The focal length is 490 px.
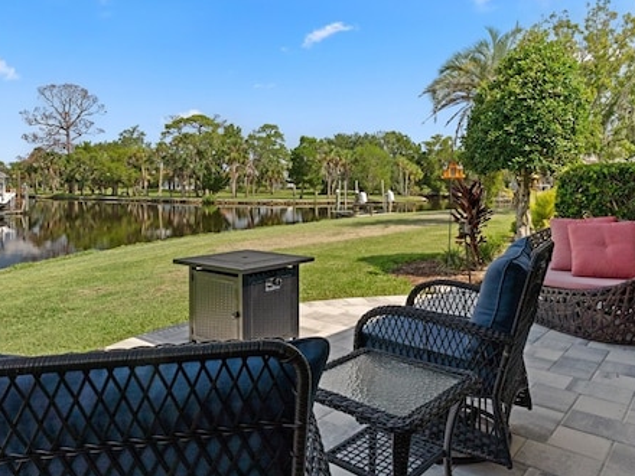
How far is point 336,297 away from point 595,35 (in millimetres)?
10593

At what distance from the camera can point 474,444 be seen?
2.02 meters

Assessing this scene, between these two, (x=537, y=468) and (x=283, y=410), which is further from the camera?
(x=537, y=468)

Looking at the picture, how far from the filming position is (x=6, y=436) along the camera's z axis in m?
0.85

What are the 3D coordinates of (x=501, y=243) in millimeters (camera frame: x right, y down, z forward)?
(3337, 81, 8828)

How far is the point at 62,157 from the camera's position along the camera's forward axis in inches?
1675

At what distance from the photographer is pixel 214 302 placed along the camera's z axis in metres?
3.37

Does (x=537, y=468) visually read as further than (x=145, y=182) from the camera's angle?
No

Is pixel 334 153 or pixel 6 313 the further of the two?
pixel 334 153

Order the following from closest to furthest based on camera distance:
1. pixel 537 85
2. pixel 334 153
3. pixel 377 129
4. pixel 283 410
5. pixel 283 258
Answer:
pixel 283 410, pixel 283 258, pixel 537 85, pixel 334 153, pixel 377 129

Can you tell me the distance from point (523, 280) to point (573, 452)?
0.88 metres

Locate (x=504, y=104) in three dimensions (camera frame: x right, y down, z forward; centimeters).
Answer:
(291, -208, 746)

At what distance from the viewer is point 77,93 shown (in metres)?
40.2

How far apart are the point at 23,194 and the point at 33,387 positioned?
42.2 metres

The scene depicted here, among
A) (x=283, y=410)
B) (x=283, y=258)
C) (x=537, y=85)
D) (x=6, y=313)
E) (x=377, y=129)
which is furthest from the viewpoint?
(x=377, y=129)

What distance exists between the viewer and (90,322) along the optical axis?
4.94 m

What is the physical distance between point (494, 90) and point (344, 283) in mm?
4124

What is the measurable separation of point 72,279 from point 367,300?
16.6 ft

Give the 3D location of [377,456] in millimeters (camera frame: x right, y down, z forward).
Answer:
(249, 906, 2075)

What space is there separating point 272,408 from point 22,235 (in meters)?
22.0

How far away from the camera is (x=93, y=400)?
0.86 meters

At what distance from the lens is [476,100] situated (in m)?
9.47

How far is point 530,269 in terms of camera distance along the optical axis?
75.9 inches
